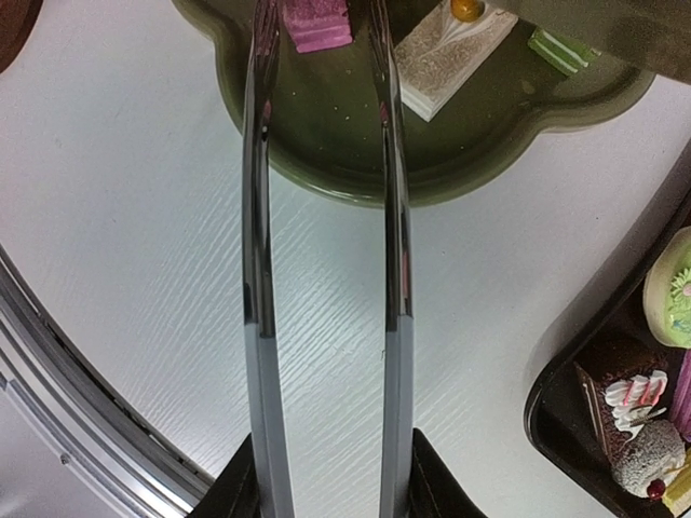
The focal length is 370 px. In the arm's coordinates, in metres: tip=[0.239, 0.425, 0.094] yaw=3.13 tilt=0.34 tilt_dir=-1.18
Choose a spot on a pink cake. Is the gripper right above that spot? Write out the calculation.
Pink cake: at (317, 26)
Where the gripper would land: (361, 334)
Offset right in the image ≈ -0.015 m
Offset up in the image ≈ 0.144 m
Image right, in the arm's axes = (cos(yaw), sin(yaw)) = (cos(3.13), sin(3.13)) = (-1.000, 0.012)
Image up, in the arm's axes = (-sin(yaw), cos(yaw)) = (-0.012, -1.000)
Move = offset right · image right + offset up · image up = -0.015 · (-1.000, 0.012) + 0.144 · (-0.012, -1.000) = (0.013, -0.144) m
New position = tip + move = (0.239, 0.425) + (0.013, -0.144) = (0.252, 0.281) m
Distance to move = √(0.013² + (-0.144)²) = 0.145 m
Lined up (within 0.02 m)? 0.145 ≥ 0.02, so no
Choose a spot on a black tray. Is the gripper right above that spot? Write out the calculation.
Black tray: at (557, 420)
Where the gripper would land: (361, 334)
Offset right in the image ≈ 0.117 m
Offset up in the image ≈ -0.057 m
Image right, in the arm's axes = (cos(yaw), sin(yaw)) = (cos(3.13), sin(3.13)) = (-1.000, 0.012)
Image up, in the arm's axes = (-sin(yaw), cos(yaw)) = (-0.012, -1.000)
Move = offset right · image right + offset up · image up = 0.117 · (-1.000, 0.012) + (-0.057) · (-0.012, -1.000) = (-0.116, 0.058) m
New position = tip + move = (0.239, 0.425) + (-0.116, 0.058) = (0.123, 0.483) m
Distance to move = √((-0.116)² + 0.058²) = 0.130 m
Lined up (within 0.02 m)? 0.130 ≥ 0.02, so no
